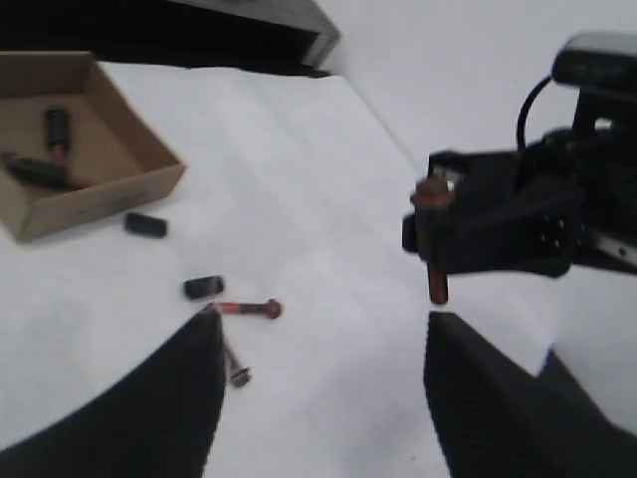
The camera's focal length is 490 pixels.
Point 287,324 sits 47.5 centimeters from the camera.
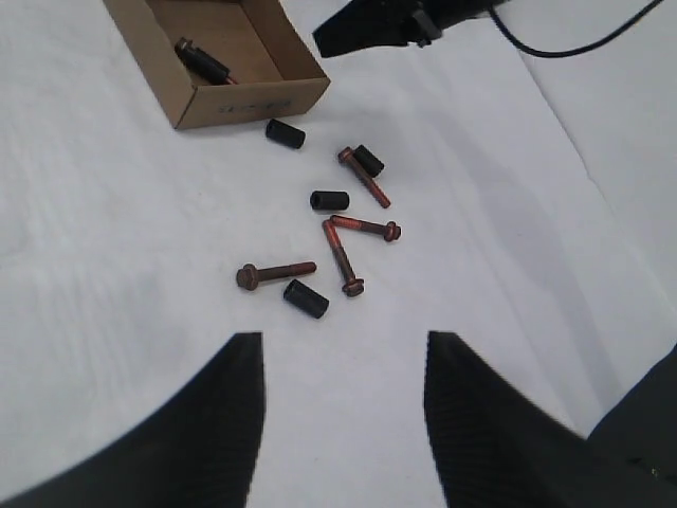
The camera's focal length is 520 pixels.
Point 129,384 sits 31.9 centimeters from the camera.
